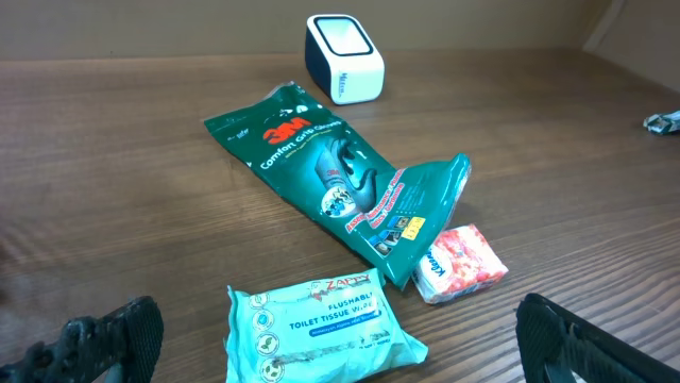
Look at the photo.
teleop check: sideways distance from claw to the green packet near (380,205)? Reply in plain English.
Lining my fingers up with the green packet near (380,205) takes a sideways move of 3.8 centimetres to the right.

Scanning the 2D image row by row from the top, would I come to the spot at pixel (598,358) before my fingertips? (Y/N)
N.

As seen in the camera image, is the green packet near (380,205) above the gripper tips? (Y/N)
Y.

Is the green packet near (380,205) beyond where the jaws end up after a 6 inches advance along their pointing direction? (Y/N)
Y

